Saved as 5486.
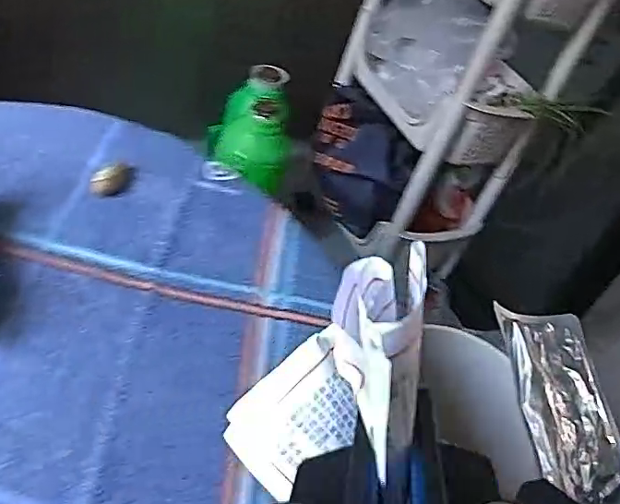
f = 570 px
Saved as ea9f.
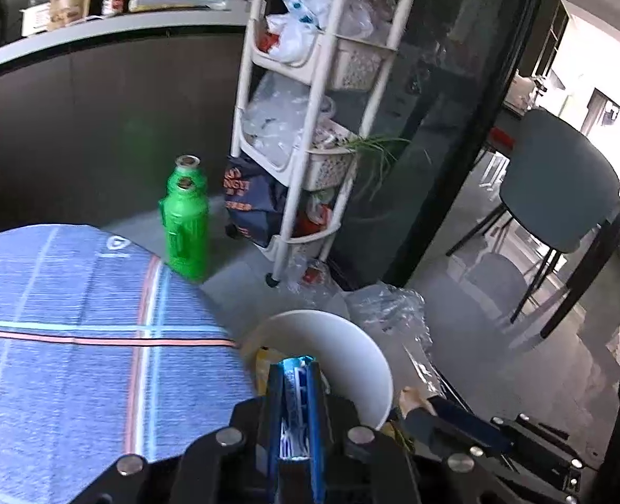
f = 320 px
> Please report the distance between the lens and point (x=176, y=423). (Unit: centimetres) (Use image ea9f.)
20 cm
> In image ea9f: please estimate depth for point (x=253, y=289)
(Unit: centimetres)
103 cm
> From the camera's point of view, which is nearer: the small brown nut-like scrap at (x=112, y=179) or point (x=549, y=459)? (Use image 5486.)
Point (x=549, y=459)
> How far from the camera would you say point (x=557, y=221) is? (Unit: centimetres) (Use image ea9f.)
101 cm
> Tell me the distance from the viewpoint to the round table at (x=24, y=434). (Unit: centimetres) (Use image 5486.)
26 cm
